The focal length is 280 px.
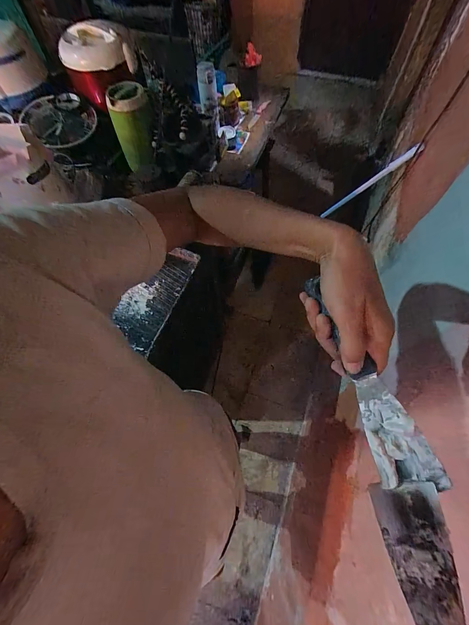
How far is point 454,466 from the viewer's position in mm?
325

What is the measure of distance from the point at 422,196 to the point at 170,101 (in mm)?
872

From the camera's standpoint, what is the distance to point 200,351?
168.4 centimetres

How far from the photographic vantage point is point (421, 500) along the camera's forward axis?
8.78 inches

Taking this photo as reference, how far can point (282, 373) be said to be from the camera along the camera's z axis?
152.3cm

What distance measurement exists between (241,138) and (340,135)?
169.7cm

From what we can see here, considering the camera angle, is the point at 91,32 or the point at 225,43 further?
the point at 225,43

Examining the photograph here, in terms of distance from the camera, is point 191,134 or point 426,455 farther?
point 191,134

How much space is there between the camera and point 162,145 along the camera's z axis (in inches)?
35.31

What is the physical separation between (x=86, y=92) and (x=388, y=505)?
142.4 centimetres

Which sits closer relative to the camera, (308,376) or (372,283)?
(372,283)

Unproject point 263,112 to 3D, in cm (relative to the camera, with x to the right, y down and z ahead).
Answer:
(12.7, -87.3, 119.8)

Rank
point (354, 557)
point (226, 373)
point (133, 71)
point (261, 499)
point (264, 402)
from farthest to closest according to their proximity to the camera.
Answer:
1. point (226, 373)
2. point (264, 402)
3. point (261, 499)
4. point (133, 71)
5. point (354, 557)

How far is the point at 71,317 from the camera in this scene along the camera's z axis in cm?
21.1

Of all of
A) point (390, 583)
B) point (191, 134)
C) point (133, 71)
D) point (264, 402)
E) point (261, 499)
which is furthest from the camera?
point (264, 402)

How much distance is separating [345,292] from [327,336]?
43 millimetres

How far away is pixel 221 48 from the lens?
5.033ft

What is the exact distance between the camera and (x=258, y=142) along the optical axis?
1104 millimetres

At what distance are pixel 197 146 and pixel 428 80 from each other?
91.4 cm

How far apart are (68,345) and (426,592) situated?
31.6 centimetres

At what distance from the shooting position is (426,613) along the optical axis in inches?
7.52

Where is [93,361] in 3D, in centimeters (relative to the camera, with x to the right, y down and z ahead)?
(-10.9, 3.8, 21.4)

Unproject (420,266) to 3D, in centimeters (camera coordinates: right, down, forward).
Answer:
(51.1, -12.5, 75.5)
